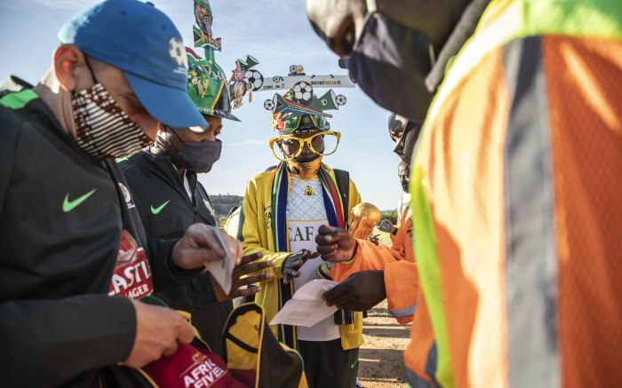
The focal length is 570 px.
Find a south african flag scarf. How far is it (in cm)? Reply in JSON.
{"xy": [283, 237], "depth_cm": 177.3}
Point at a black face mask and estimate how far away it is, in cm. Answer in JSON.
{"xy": [392, 66], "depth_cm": 74.9}
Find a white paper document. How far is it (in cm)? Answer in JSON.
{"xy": [307, 305], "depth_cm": 139.6}
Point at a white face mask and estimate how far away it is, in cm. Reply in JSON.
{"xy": [105, 125], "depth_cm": 93.9}
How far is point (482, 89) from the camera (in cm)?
61.3
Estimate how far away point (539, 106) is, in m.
0.59
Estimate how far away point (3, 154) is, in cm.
81.4
